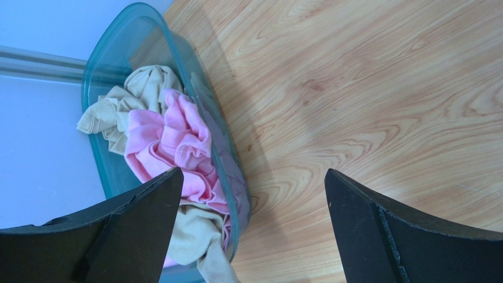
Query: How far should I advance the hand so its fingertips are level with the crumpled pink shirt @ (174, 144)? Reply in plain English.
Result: Something like 8.0 cm.
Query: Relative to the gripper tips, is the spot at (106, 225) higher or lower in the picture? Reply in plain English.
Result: The spot at (106, 225) is lower in the picture.
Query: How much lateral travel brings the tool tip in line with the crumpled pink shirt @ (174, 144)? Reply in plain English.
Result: 8.0 cm to the left to line up with the crumpled pink shirt @ (174, 144).
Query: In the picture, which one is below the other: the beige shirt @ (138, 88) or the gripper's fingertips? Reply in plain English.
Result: In the picture, the gripper's fingertips are below the beige shirt @ (138, 88).
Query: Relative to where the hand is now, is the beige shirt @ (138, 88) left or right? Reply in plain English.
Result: Left for the beige shirt @ (138, 88).
